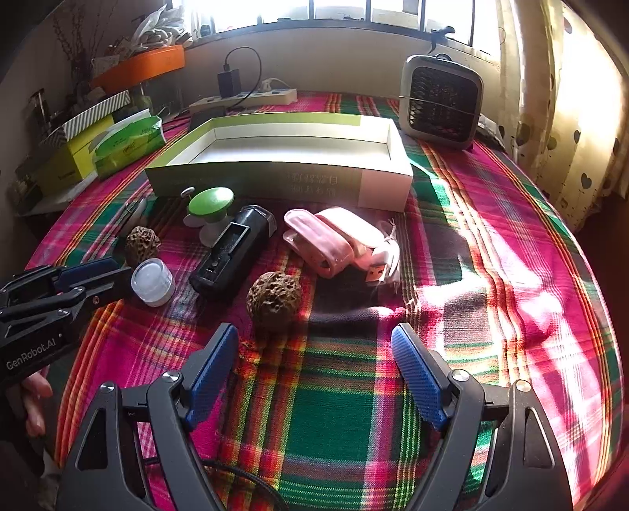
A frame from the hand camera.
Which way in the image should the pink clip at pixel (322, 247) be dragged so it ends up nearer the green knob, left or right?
Left.
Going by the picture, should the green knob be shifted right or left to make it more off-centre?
Left.
